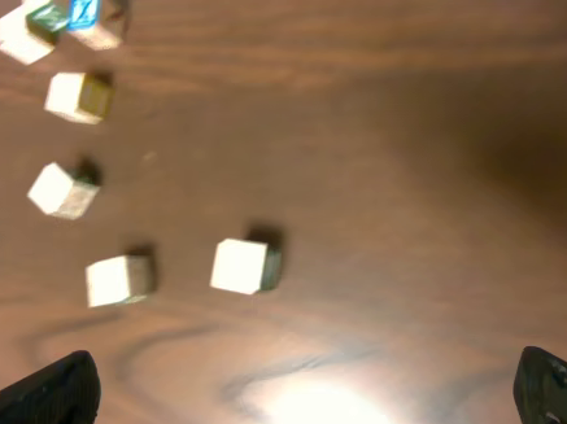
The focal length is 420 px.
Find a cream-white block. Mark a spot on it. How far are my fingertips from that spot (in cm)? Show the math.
Where the fingertips would meet: at (297, 386), depth ≈ 9.5 cm
Cream-white block: at (61, 195), depth ≈ 32.7 cm
Ahead = object depth - fingertip depth = 32.7 - 9.5 = 23.2 cm
Right of the fingertips ≈ -18.5 cm
Down from the fingertips ≈ -6.3 cm
Distance = sqrt(ahead^2 + right^2 + down^2) = sqrt(23.2^2 + (-18.5)^2 + (-6.3)^2) = 30.3 cm
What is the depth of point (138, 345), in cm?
32.1
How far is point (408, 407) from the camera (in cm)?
25.5
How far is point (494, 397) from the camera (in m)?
0.241
